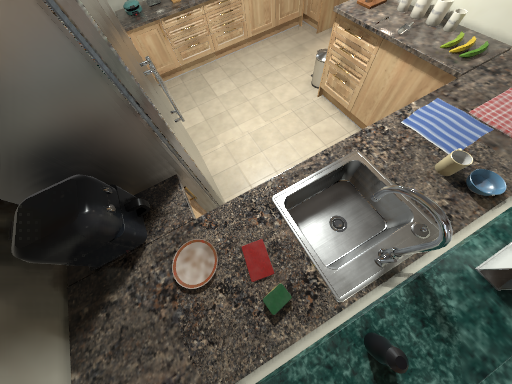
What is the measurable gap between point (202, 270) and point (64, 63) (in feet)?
2.607

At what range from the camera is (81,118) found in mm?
606

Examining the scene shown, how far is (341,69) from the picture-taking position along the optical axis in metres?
1.896

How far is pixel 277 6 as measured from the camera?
2805 mm

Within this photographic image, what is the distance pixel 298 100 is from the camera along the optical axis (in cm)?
243.8

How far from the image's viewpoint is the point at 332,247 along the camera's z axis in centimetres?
92.2

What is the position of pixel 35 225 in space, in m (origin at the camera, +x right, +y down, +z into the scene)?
(-0.726, 0.110, 0.596)

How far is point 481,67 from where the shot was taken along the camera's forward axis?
1.115 metres

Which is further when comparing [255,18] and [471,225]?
[255,18]

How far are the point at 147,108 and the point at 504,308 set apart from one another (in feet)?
4.320

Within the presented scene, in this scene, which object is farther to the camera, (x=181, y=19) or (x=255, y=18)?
(x=255, y=18)

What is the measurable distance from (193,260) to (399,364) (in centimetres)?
71.7

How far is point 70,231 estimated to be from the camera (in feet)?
1.917

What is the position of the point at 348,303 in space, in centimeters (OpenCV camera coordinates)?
(34.5, 41.6, 67.5)

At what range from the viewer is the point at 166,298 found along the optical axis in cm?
74.5

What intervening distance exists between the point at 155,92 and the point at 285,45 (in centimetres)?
300.2

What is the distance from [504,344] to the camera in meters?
0.493

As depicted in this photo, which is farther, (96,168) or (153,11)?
(153,11)

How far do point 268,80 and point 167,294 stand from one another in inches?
113.61

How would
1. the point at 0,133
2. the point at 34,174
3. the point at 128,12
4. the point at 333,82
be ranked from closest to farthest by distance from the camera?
the point at 0,133, the point at 34,174, the point at 333,82, the point at 128,12

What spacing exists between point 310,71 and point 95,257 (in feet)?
10.389

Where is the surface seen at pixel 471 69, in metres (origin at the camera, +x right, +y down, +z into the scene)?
(1.339, -0.761, 1.125)

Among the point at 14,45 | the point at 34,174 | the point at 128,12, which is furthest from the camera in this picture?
the point at 128,12
